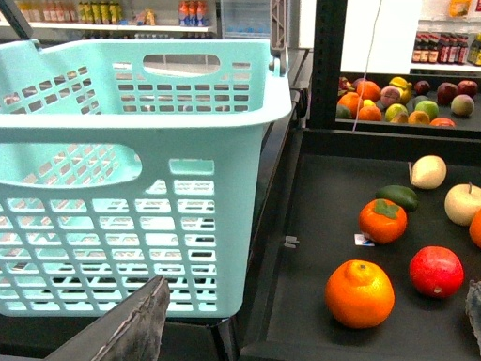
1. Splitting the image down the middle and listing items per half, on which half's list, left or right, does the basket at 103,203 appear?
Left
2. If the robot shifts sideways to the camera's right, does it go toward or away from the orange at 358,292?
Toward
